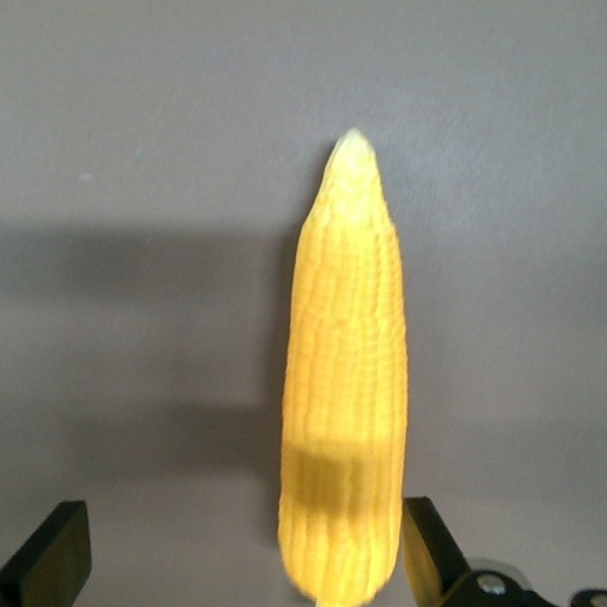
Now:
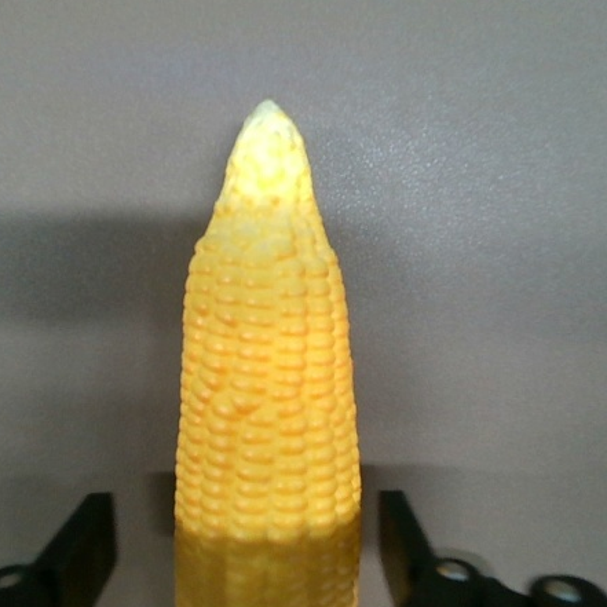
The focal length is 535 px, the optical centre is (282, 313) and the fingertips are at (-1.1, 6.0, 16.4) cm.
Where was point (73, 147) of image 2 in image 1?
[213, 156]
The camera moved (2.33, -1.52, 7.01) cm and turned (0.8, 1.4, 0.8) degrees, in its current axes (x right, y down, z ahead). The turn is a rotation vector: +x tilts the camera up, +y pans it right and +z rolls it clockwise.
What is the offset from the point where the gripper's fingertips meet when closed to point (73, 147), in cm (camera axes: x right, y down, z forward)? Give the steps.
In image 1: (213, 156)
Lens distortion: small
Corrected for the turn = (213, 156) rotated by (-0.8, -1.4, -0.8) degrees = (198, 165)
Parallax in x = 198 - 73 = 125 px
Pixels from centre = 198 - 282 = -84 px
Depth = (focal length * move right - pixels from centre * move ahead) / parallax = (535 * 2.33 - (-84) * 7.01) / 125 = (1246.55 - (-588.84)) / 125 = 1835.39 / 125 = 14.7 cm
Right of the camera = (x - centre x) * depth / focal length = (73 - 282) * 14.7 / 535 = -5.7 cm
Down from the camera = (y - centre y) * depth / focal length = (147 - 313) * 14.7 / 535 = -4.6 cm
Offset = (right, down, depth) - fingertips = (-5.7, -4.6, 14.7) - (-1.1, 6.0, 16.4) = (-4.6, -10.6, -1.7) cm
Would closing now pinch that exact spot? no
